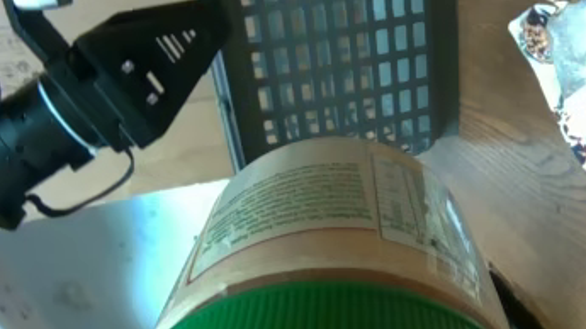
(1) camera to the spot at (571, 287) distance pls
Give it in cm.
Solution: 48.8 cm
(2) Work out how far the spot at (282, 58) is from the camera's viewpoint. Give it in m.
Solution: 0.573 m
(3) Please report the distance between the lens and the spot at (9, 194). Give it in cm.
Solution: 36.5 cm
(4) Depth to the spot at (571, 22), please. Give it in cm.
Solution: 36.8 cm
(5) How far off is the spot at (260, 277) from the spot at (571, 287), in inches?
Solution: 19.5 in
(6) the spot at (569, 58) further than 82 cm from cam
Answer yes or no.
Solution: no
